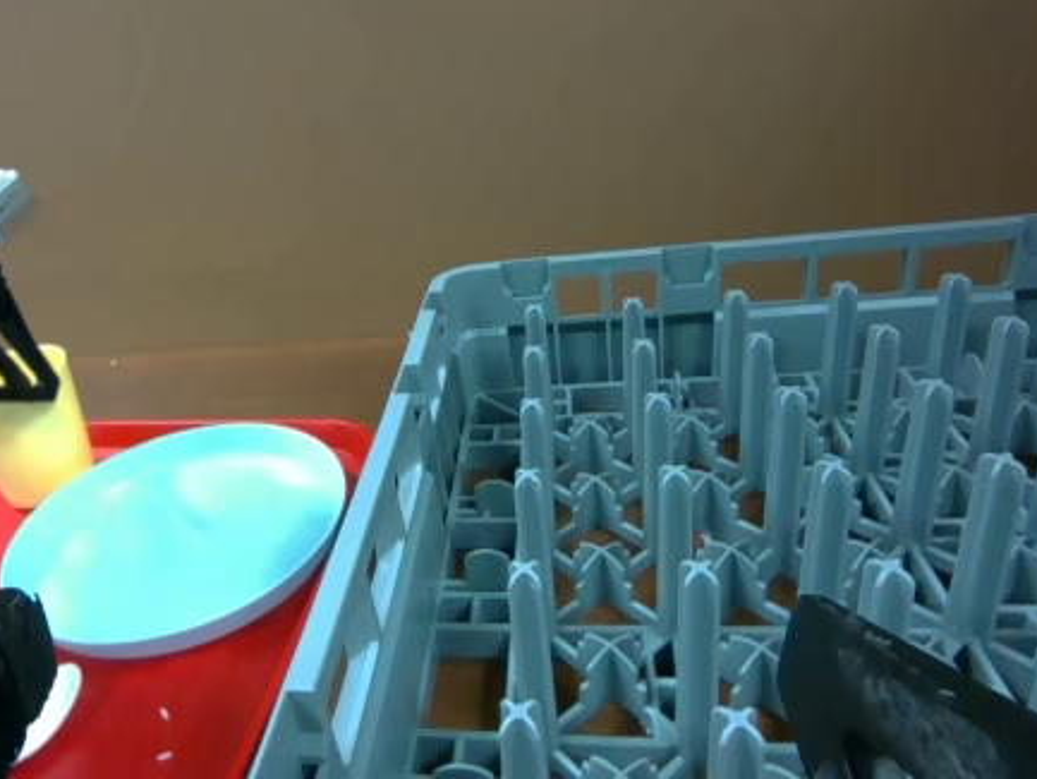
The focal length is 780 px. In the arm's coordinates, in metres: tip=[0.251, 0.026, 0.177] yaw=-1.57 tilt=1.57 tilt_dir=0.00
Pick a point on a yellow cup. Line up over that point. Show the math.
Yellow cup: at (25, 442)
Going straight down, the gripper lands: below the picture
Gap right in the picture ≈ -0.250 m
Gap up in the picture ≈ 0.319 m
Picture right, in the arm's axes = (cos(yaw), sin(yaw)) = (cos(-1.57), sin(-1.57)) = (0.001, -1.000)
Picture up, in the arm's axes = (-sin(yaw), cos(yaw)) = (1.000, 0.001)
Move = gap right × picture right + gap up × picture up = -0.250 × (0.001, -1.000) + 0.319 × (1.000, 0.001) = (0.319, 0.250) m
Goal = tip + move = (0.251, 0.026) + (0.319, 0.250) = (0.570, 0.276) m
Length of the move = √(0.319² + 0.250²) = 0.405 m
Lined up before moving (within 0.02 m)? 0.405 ≥ 0.02, so no
